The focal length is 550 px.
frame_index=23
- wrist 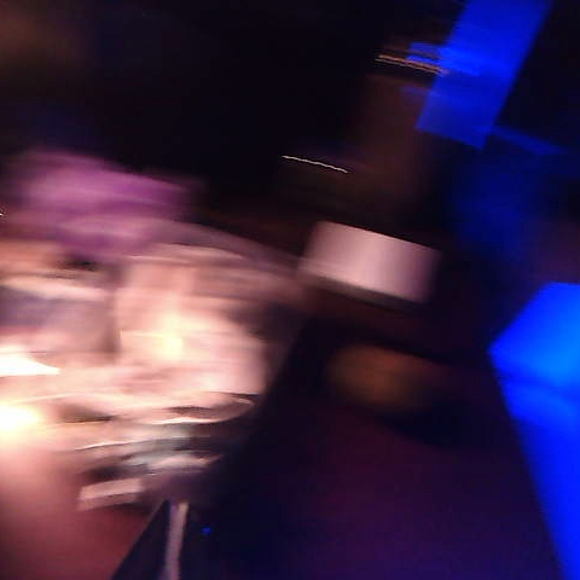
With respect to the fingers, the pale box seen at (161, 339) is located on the left.
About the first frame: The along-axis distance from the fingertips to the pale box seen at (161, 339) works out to 12.5 inches.
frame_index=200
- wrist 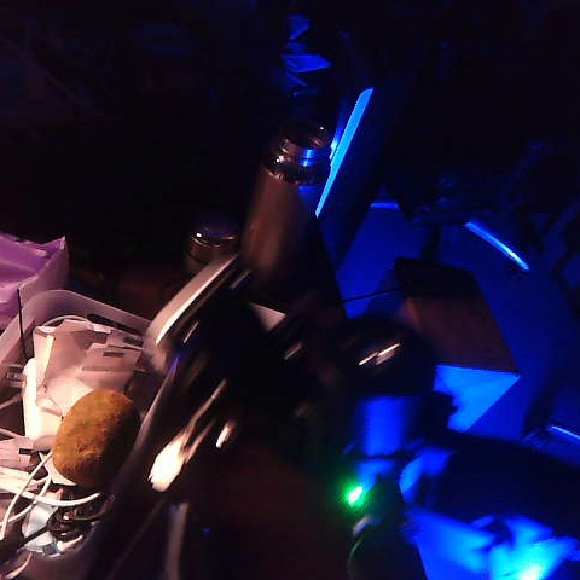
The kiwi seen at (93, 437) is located 12.5 inches from the end effector's fingertips.
